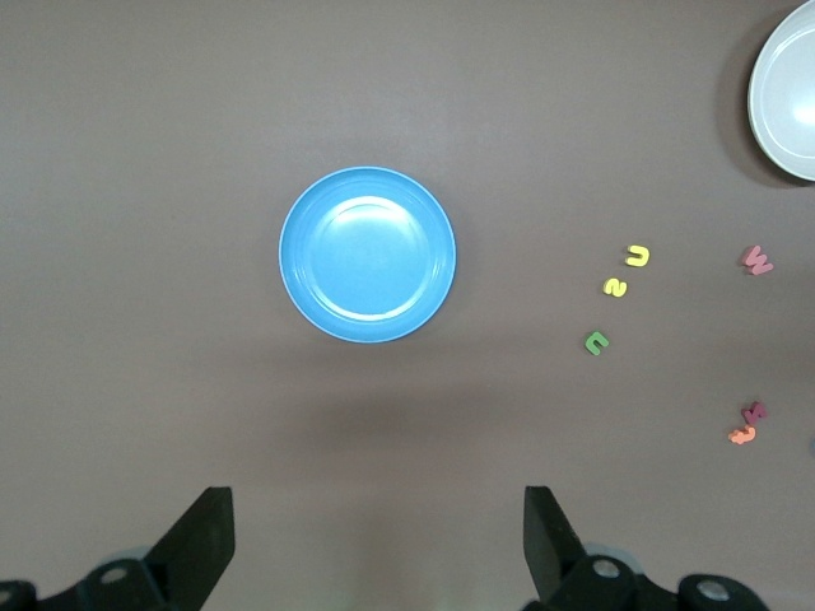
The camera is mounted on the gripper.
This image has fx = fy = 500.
The blue plate measures 19.8 cm across.
